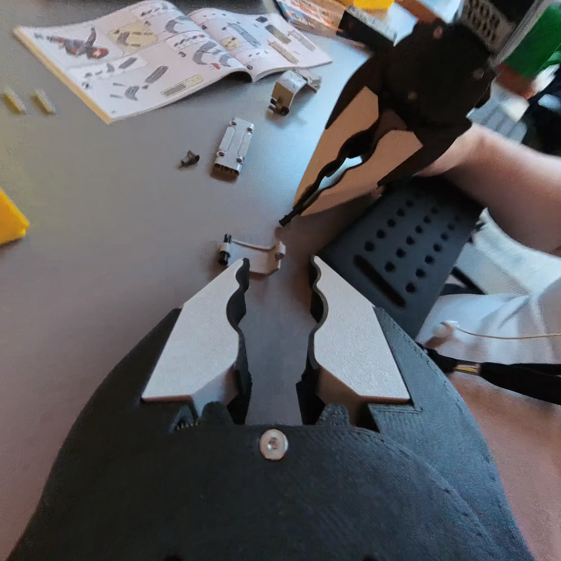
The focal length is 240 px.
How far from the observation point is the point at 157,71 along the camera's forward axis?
0.233m

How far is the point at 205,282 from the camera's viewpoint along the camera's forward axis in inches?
6.53

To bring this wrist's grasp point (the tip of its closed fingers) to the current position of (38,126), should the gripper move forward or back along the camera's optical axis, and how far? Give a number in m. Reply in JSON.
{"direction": "forward", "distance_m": 0.025}

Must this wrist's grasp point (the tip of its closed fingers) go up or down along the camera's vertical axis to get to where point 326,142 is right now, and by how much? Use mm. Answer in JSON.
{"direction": "up", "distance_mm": 95}

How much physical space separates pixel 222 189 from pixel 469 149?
0.844 feet

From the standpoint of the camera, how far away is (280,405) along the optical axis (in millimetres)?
147

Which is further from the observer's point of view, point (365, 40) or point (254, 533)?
point (365, 40)

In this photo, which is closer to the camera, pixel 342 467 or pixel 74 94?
pixel 342 467

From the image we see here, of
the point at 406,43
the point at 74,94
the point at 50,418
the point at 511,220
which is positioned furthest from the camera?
the point at 511,220

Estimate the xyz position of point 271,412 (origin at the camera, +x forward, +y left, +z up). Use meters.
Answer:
(0.144, 0.006, -0.080)

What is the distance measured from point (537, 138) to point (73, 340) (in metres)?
1.336

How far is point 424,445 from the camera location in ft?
0.175

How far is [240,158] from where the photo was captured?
21.6 cm

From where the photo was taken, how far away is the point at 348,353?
74 mm

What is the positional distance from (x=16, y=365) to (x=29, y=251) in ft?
0.221

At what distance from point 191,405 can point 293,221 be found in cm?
17.7

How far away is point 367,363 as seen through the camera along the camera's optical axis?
0.235 feet

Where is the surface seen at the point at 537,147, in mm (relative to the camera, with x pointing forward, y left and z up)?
(831, -908, 469)

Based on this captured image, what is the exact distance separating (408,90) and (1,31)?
34.5 cm

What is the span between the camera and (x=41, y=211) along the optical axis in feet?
0.503

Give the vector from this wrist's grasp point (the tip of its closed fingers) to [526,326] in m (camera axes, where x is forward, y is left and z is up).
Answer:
(0.026, -0.187, -0.050)

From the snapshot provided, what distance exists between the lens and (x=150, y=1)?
259mm

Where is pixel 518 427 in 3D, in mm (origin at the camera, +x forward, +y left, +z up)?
(143, -145, -89)

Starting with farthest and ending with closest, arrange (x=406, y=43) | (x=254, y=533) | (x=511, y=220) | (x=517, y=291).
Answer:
(x=517, y=291) > (x=511, y=220) > (x=406, y=43) > (x=254, y=533)

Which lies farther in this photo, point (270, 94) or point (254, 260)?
point (270, 94)

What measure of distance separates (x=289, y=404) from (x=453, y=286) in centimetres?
36.6

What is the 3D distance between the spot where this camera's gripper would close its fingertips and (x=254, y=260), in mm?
37
